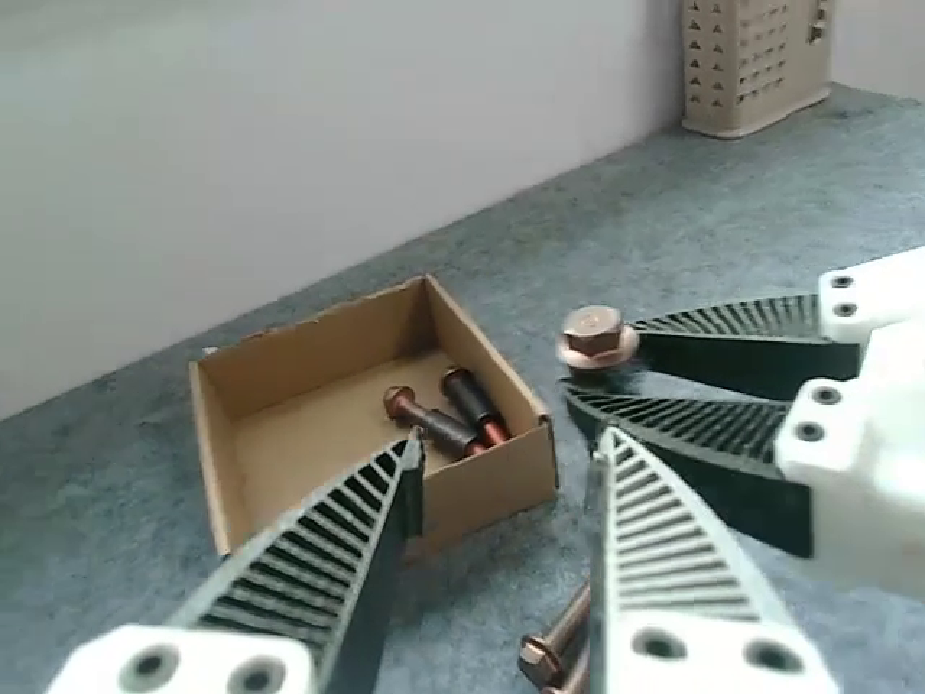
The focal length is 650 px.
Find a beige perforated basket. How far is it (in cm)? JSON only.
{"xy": [755, 60], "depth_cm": 53.0}
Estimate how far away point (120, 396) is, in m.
0.445
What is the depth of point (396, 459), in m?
0.121
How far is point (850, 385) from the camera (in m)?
0.128
